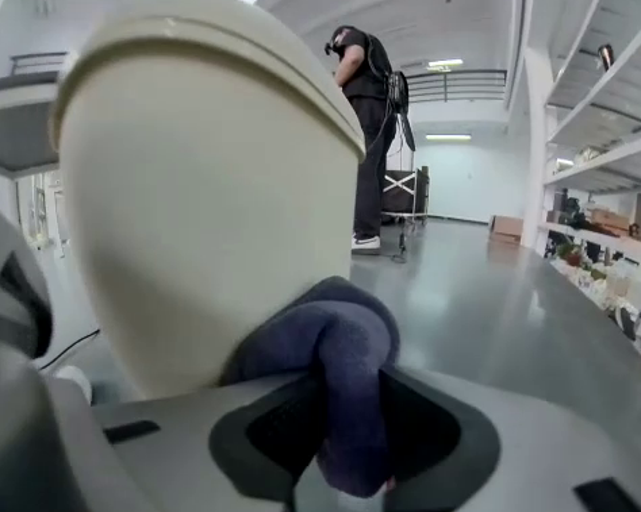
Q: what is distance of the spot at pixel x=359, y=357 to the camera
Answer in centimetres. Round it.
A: 9 centimetres
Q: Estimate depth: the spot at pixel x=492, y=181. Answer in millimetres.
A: 3819 millimetres
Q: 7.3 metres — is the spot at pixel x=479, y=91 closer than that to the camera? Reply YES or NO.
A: YES
